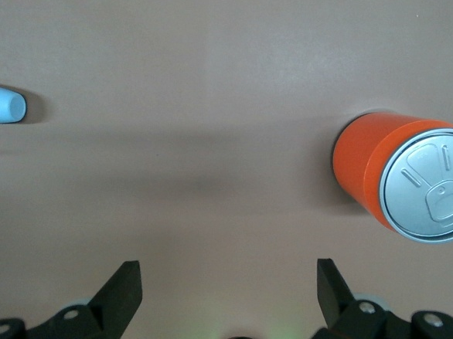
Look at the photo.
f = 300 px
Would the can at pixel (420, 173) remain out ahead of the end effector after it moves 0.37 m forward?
Nope.

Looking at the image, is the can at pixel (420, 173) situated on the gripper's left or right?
Right, that's it.

